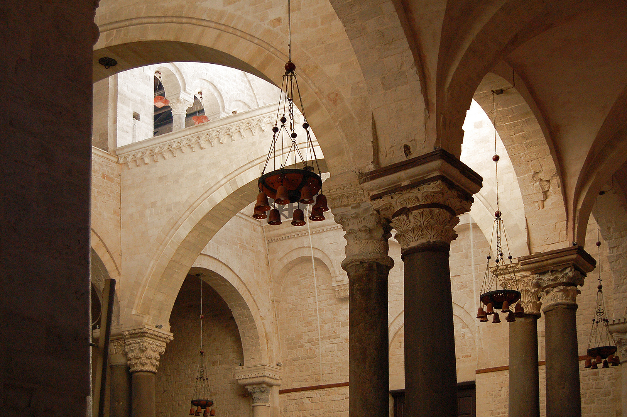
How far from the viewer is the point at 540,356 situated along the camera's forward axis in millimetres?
12648

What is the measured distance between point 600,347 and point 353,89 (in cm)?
644

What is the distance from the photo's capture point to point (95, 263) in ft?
42.4

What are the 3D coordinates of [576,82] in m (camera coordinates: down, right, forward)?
(-1.50, 3.14, 8.53)

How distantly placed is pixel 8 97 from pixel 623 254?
11.1 metres

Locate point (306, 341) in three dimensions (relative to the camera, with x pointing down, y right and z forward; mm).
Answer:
(2994, -165, 16062)

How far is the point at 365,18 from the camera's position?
6375mm

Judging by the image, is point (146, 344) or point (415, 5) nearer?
point (415, 5)

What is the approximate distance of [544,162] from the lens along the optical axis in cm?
899

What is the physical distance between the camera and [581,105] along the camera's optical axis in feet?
28.6

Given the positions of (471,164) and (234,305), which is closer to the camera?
(471,164)

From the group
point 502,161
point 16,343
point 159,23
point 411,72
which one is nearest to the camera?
point 16,343

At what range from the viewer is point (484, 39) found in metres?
6.51

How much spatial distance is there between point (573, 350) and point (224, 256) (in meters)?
8.68

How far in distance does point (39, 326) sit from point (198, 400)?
43.5ft

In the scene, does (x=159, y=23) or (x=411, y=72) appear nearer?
(x=411, y=72)

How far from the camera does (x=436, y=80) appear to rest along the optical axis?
20.5 feet

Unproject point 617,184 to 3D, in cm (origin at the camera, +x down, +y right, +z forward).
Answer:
(-37, 465, 1092)

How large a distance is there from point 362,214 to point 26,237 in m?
4.89

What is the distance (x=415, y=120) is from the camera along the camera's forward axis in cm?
620

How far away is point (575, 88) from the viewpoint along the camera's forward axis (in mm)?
8602

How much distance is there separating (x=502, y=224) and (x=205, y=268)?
6.60m

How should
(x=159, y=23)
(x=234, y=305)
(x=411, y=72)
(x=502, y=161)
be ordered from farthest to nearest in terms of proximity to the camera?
1. (x=234, y=305)
2. (x=502, y=161)
3. (x=159, y=23)
4. (x=411, y=72)
